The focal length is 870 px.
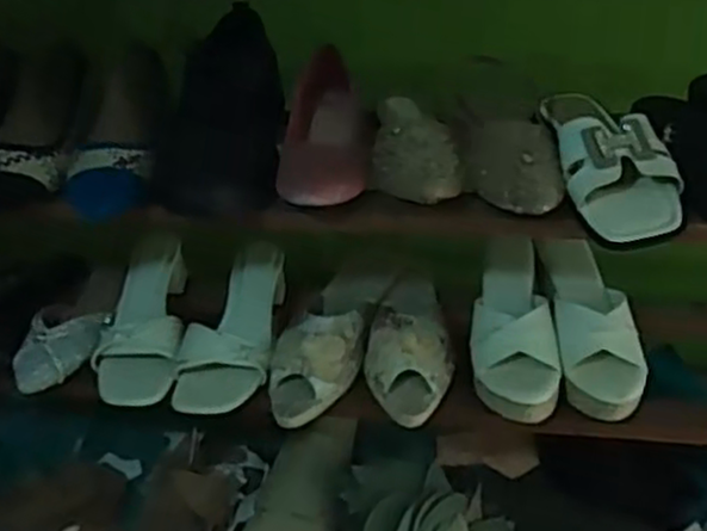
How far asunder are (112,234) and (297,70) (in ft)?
1.069

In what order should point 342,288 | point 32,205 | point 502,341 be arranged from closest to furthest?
point 32,205 < point 502,341 < point 342,288

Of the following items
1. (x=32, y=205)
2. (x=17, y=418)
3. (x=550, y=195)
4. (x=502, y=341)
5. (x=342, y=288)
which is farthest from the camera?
(x=17, y=418)

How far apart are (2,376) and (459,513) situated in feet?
1.714

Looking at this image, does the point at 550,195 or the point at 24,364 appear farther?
the point at 24,364

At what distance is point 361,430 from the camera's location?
1.103 metres

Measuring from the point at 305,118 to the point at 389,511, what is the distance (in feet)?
1.407

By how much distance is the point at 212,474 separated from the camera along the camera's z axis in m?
1.056

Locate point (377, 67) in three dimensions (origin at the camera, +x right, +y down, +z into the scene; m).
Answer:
(0.025, -0.211, 0.913)

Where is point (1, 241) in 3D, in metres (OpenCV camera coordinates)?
(-0.427, -0.029, 1.040)

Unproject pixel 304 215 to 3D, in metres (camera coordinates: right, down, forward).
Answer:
(-0.042, -0.043, 0.733)

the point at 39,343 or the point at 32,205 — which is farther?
the point at 39,343

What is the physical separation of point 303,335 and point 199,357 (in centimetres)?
11.4

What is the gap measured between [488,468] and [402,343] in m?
0.327

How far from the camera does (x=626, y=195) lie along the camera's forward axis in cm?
70.2

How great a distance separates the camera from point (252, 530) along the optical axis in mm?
964

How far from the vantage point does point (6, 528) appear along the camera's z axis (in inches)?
41.09

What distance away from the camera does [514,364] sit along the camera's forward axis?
83.2cm

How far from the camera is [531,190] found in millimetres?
680

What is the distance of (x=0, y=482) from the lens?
1056 millimetres

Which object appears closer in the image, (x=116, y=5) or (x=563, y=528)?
(x=116, y=5)

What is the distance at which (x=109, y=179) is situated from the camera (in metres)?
0.735

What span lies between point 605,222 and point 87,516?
0.746 m
